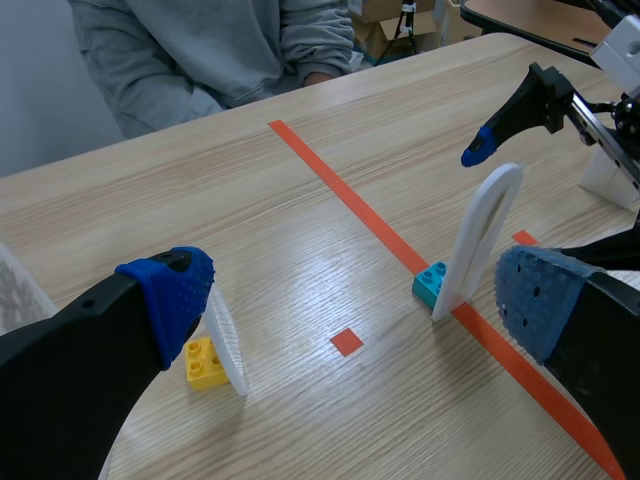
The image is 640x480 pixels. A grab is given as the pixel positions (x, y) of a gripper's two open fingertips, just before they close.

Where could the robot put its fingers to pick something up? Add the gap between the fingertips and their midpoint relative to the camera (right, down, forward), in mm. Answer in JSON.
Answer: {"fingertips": [[473, 189], [532, 207]], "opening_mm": 38, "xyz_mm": [116, -33, 255]}

